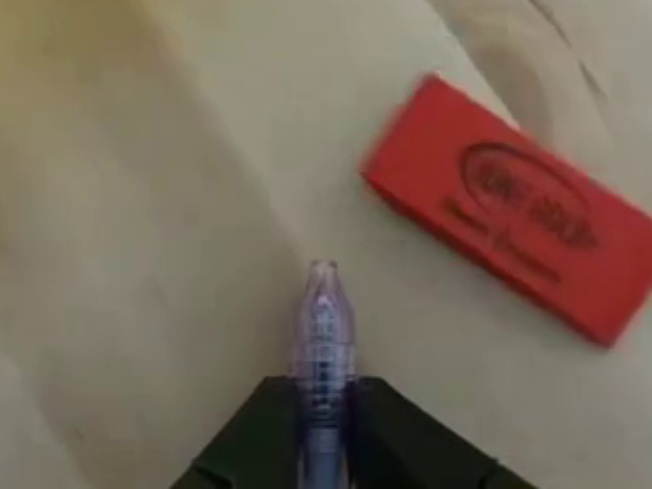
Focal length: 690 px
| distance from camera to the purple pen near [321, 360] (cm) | 10.4 |
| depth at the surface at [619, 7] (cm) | 12.4 |
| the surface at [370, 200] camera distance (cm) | 11.5 |
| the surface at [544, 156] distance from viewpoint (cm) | 11.3 |
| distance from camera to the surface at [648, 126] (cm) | 12.2 |
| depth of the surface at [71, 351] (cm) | 10.8 |
